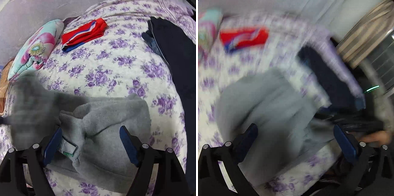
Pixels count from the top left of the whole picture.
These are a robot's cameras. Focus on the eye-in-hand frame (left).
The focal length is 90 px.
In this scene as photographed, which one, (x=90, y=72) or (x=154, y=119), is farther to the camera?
(x=90, y=72)

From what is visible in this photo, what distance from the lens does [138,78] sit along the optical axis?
0.208m

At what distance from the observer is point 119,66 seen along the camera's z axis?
241 mm

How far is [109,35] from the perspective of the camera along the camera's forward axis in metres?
0.324

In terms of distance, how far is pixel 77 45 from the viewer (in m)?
0.359

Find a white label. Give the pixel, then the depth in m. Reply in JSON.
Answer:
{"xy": [68, 147], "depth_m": 0.138}

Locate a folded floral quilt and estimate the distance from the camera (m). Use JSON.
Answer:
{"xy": [37, 48], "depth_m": 0.329}

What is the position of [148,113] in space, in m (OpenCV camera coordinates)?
(0.097, 0.028, 0.158)

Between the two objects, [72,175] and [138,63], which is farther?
[138,63]

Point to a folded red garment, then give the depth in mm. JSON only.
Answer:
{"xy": [84, 35], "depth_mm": 350}

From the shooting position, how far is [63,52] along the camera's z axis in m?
0.382

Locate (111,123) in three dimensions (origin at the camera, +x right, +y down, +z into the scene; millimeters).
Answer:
(25, 44, 159)

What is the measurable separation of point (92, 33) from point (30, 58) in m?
0.313

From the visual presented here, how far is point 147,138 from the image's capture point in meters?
0.144

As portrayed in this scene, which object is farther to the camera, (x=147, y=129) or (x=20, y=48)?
(x=20, y=48)

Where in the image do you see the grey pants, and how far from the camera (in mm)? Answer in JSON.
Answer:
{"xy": [113, 118], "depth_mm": 159}

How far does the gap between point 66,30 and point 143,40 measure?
1.667ft

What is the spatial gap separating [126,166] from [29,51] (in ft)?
1.763

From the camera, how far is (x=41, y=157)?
0.181 feet

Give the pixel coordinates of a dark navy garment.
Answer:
(182, 67)

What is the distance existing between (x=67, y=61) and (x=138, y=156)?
36.7 centimetres

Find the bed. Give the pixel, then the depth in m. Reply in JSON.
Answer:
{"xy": [106, 72], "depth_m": 0.248}

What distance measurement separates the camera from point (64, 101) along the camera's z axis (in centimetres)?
22.4
